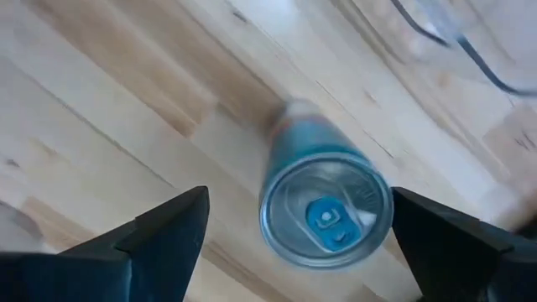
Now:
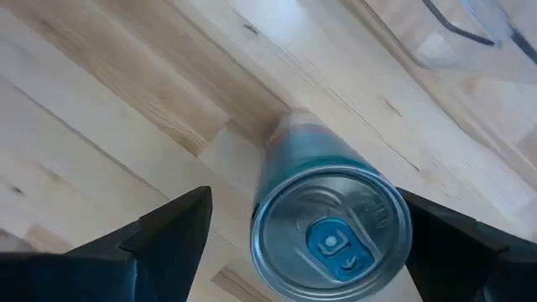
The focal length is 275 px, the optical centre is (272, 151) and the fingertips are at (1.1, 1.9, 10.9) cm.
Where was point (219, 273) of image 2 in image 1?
[206, 246]
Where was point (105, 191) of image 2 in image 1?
[99, 168]
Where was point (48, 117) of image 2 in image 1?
[45, 95]
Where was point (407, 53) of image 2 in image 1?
[387, 49]
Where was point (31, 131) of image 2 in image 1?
[29, 108]
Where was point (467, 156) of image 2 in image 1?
[438, 146]
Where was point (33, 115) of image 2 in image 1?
[31, 92]
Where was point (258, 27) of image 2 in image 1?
[247, 15]
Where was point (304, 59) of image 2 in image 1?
[292, 50]
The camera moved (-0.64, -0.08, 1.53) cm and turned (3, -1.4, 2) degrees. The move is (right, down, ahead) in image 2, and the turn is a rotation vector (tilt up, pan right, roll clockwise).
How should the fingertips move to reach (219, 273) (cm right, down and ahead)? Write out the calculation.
Match in image 1: (206, 246)
Lens distortion: small
Without the rotation = (206, 246) rotated by (-3, 1.4, -2) degrees = (215, 264)
Disparity in y = 264 - 273 = -9 px, too small to triangulate
Depth ~ 24.7 cm
Right of the camera = (x - centre x) * depth / focal length = (219 - 272) * 24.7 / 275 = -4.8 cm
Down from the camera = (y - centre y) * depth / focal length = (273 - 151) * 24.7 / 275 = 11.0 cm
From the fingertips = (right, down, depth) - fingertips = (-4.8, 11.0, 24.7) - (1.1, 1.9, 10.9) = (-5.9, 9.1, 13.8) cm
If I closed now, would that point be between the fingertips? no
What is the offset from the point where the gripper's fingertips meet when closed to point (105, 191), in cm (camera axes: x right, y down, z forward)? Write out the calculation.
Match in image 1: (99, 168)
Lens distortion: small
Without the rotation = (99, 168) rotated by (-3, 1.4, -2) degrees = (108, 188)
Disparity in x = 108 - 105 = 3 px, too small to triangulate
Depth ~ 22.5 cm
Right of the camera = (x - centre x) * depth / focal length = (105 - 272) * 22.5 / 275 = -13.7 cm
Down from the camera = (y - centre y) * depth / focal length = (191 - 151) * 22.5 / 275 = 3.3 cm
From the fingertips = (right, down, depth) - fingertips = (-13.7, 3.3, 22.5) - (1.1, 1.9, 10.9) = (-14.8, 1.4, 11.6) cm
If I closed now, would that point be between the fingertips? no
